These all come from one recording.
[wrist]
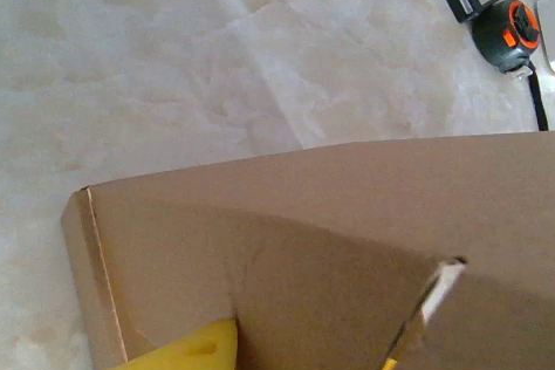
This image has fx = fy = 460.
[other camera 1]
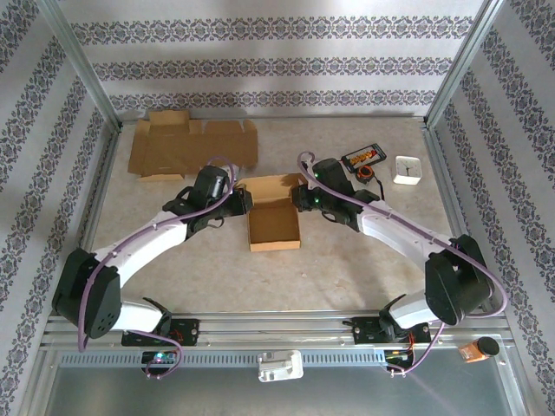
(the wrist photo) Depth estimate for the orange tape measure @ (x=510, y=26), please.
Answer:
38.8 cm
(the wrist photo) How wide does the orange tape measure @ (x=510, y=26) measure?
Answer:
5.7 cm
